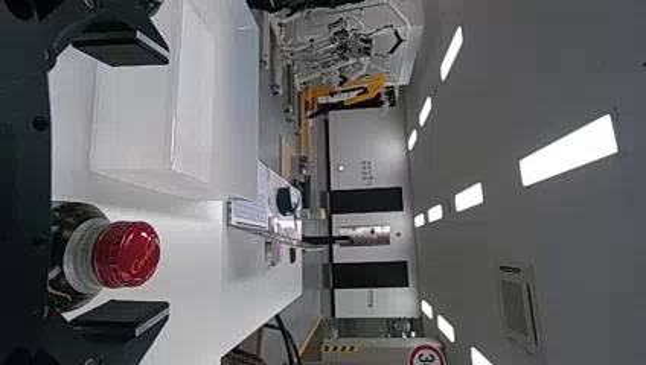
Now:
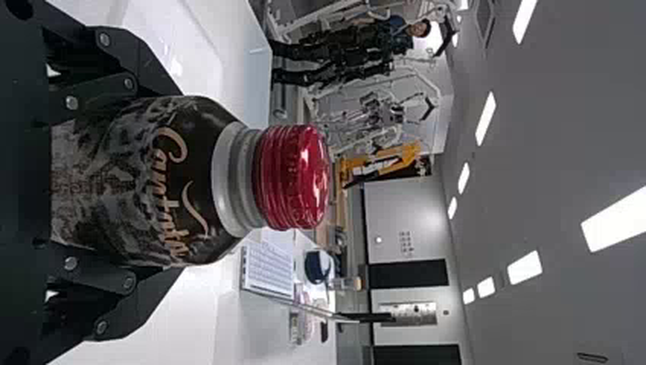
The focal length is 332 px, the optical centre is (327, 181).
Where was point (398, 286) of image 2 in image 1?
[356, 211]
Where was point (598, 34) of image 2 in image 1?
out of view
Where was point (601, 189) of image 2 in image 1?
[540, 132]
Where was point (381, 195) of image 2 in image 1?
[345, 125]
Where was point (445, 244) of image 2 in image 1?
[403, 173]
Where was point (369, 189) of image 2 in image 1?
[333, 119]
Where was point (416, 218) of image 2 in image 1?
[378, 148]
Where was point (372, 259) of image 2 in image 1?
[334, 186]
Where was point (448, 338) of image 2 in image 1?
[398, 256]
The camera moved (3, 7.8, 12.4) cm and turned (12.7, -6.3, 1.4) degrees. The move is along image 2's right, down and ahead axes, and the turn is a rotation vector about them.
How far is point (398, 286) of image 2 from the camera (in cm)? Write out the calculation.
Same point in image 1: (356, 211)
Lens distortion: small
Corrected for the turn = (356, 211) rotated by (-12.7, 6.3, -1.4) degrees = (397, 288)
Parallax in y = 288 − 286 = 2 px, too small to triangulate
Depth ≈ 745.9 cm
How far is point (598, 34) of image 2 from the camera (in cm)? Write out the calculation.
Same point in image 1: out of view, so can't triangulate
Depth ≈ 258.1 cm
